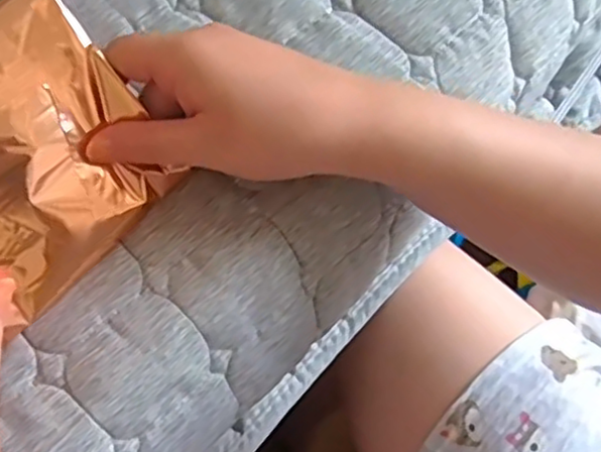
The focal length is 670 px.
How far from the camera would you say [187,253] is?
34.3 cm

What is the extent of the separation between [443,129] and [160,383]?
183 mm

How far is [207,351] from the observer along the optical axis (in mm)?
346

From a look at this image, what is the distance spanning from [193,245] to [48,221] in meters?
0.071

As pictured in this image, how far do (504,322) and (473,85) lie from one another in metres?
0.226

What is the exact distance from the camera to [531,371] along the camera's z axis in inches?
20.42

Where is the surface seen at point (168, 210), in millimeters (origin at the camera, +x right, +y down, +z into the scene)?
(-70, -8, 352)

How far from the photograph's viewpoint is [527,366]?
52.1 cm

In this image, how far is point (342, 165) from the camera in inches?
12.51

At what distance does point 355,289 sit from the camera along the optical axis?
1.351 feet

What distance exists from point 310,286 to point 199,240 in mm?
71

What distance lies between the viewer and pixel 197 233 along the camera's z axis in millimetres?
348

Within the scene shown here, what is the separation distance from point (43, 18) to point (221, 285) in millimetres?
150

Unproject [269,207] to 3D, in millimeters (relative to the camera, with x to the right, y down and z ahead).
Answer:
(-17, -9, 355)

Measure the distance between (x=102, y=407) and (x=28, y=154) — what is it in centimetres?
12.4

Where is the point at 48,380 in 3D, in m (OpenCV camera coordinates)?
(-0.122, 0.075, 0.318)

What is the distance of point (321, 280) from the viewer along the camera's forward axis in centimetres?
38.2

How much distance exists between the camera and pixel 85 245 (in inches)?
13.04
